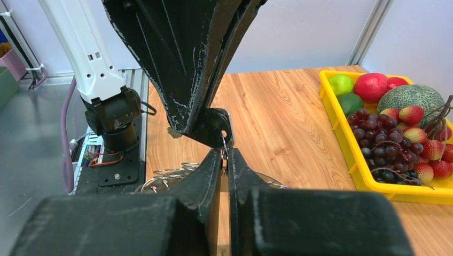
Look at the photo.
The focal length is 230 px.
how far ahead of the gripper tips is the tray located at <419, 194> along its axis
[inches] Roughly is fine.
3 in
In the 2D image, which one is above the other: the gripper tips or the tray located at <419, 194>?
The gripper tips
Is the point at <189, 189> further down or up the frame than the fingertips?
Down
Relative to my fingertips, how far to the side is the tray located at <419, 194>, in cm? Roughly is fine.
Right by 33 cm
